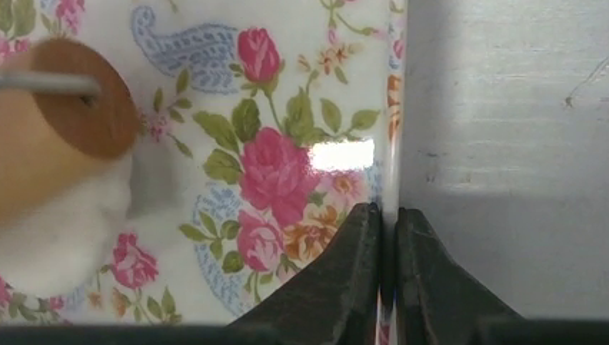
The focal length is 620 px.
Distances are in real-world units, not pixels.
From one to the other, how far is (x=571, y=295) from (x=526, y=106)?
44 mm

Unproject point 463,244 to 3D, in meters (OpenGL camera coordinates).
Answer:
(0.037, -0.017, -0.142)

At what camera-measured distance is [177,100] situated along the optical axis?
0.164m

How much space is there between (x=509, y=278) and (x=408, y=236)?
0.037 metres

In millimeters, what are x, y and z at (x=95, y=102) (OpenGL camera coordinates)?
(-47, 16, -150)

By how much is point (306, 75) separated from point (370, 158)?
2.5cm

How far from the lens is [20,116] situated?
0.447ft

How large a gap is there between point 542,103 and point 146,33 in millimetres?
98

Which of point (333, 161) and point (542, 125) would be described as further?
point (333, 161)

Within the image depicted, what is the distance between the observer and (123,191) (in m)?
0.166

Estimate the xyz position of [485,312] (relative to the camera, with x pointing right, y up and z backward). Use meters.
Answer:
(0.024, -0.019, -0.082)

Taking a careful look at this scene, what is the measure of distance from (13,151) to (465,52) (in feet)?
0.317

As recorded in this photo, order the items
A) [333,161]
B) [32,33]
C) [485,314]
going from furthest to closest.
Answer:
1. [32,33]
2. [333,161]
3. [485,314]

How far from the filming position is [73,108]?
144 mm

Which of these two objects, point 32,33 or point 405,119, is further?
point 32,33

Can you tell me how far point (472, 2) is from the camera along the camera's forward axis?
0.123 m

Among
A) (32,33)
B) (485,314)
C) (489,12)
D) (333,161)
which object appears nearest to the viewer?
(485,314)

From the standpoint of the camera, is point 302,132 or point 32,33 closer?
point 302,132

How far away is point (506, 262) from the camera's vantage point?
0.138 metres

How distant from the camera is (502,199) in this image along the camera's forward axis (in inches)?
5.28

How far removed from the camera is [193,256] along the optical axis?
6.89 inches

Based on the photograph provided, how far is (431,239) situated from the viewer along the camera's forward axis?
4.54 inches
